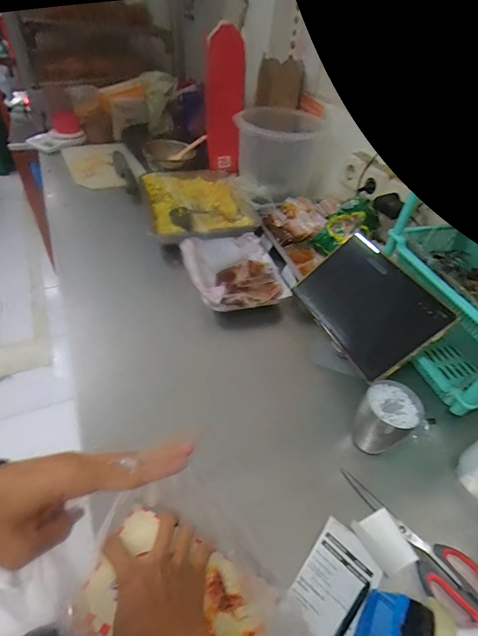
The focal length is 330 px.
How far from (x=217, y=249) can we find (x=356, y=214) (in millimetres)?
364

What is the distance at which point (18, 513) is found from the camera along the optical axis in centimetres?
21.2

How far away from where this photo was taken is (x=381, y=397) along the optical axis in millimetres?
474

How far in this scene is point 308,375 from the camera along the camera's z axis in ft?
2.13

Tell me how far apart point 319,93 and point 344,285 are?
0.73 metres

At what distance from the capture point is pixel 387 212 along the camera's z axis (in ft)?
2.62

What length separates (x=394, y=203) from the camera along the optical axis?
30.82 inches

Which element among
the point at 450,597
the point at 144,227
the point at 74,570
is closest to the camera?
the point at 74,570

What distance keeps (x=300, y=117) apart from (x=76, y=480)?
122.4 centimetres

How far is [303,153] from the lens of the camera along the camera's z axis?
96.1 centimetres

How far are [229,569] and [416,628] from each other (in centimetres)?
17.5

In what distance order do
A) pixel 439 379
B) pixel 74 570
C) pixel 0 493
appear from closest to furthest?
pixel 0 493, pixel 74 570, pixel 439 379

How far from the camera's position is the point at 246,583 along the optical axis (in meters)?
0.34

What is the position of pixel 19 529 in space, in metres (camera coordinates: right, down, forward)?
(-0.140, 0.136, 0.214)

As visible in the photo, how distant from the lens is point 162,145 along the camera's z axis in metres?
1.17

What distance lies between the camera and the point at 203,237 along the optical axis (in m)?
0.84

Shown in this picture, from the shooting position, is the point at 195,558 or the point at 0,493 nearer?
the point at 0,493

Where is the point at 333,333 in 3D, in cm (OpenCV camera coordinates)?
(18.2, 2.9, 64.6)

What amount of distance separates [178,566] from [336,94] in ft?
3.94

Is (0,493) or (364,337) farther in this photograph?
(364,337)

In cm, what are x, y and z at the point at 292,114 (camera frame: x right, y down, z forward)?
(17.5, -67.3, 110.4)

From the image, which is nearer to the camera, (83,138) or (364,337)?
(364,337)

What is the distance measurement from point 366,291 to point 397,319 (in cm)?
7.4
